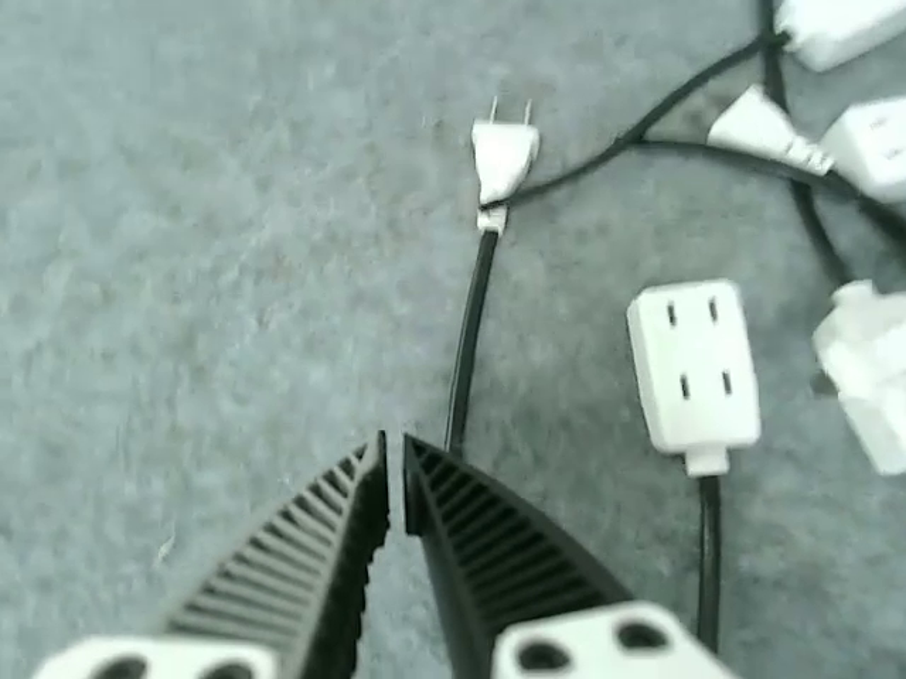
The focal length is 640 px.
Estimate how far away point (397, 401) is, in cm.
21.0
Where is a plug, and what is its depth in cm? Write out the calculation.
Pixel: (687, 326)
Edges: (679, 284), (713, 474)
Apparent size = sqrt((713 - 679)^2 + (474 - 284)^2) = 193 px
Actual size ≈ 5.7 cm
Depth = focal length * actual size / apparent size = 640 * 5.7 / 193 = 18.9 cm
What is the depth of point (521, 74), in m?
0.249
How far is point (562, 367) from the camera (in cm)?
20.9
